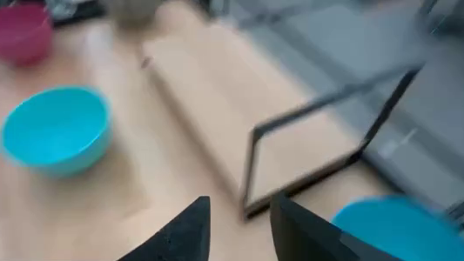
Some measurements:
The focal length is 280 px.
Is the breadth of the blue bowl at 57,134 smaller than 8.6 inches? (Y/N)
Y
